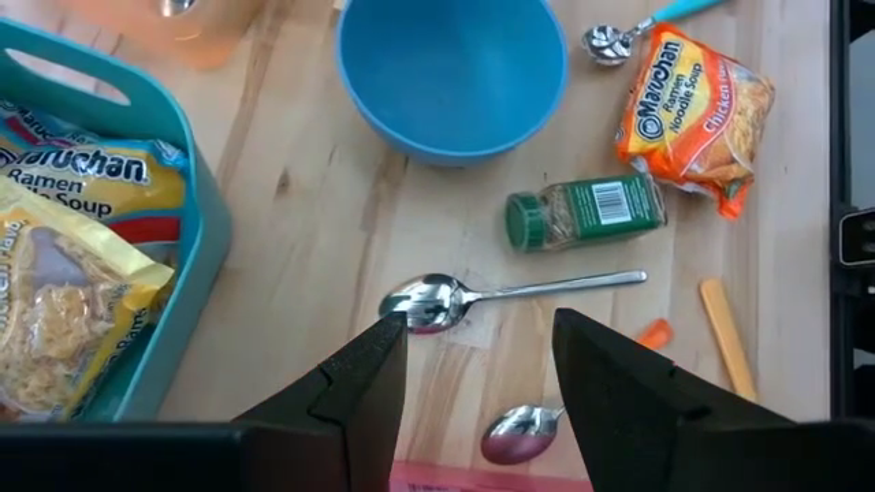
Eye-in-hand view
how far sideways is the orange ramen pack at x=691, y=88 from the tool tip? 18.4 cm right.
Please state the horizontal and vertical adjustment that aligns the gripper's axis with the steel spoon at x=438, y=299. 1.3 cm left and 8.4 cm down.
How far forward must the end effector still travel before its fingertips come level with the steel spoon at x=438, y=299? 18.5 cm.
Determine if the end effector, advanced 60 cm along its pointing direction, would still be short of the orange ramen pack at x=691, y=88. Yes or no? No.
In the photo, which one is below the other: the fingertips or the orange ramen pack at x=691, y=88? The fingertips.
